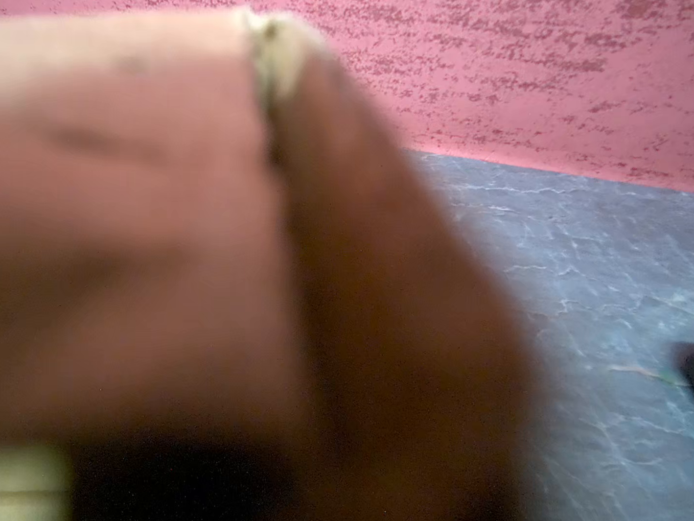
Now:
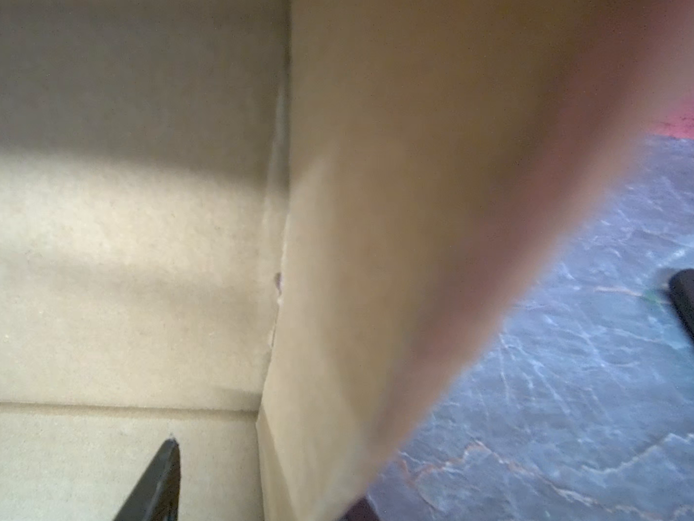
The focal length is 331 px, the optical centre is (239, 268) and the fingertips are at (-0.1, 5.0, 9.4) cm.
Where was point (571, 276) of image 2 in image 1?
[581, 352]
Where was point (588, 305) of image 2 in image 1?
[602, 388]
